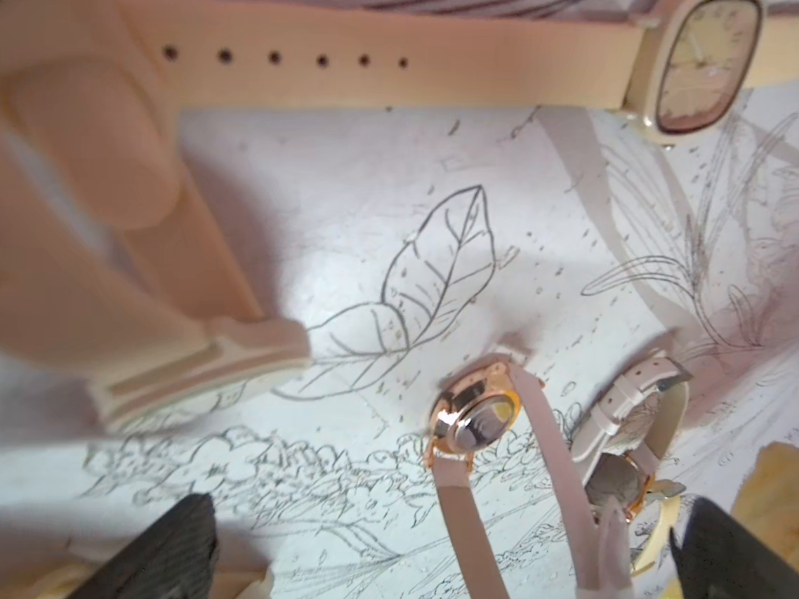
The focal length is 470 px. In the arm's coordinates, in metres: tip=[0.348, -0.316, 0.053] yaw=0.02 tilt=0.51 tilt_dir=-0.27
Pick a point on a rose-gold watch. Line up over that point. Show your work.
Rose-gold watch: pixel (472, 420)
Going straight down, the gripper lands at: (382, 386)
Gap right in the image ≈ 0.023 m
Gap up in the image ≈ -0.018 m
Image right, in the arm's axes = (cos(yaw), sin(yaw)) = (cos(0.02), sin(0.02)) = (1.000, 0.020)
Image up, in the arm's axes = (-sin(yaw), cos(yaw)) = (-0.020, 1.000)
Move = gap right · image right + gap up · image up = 0.023 · (1.000, 0.020) + (-0.018) · (-0.020, 1.000) = (0.023, -0.018) m
Target = tip + move = (0.348, -0.316) + (0.023, -0.018) = (0.371, -0.334) m
Length of the move = √(0.023² + (-0.018)²) = 0.029 m
Lined up already (within 0.02 m)? 0.029 ≥ 0.02, so no
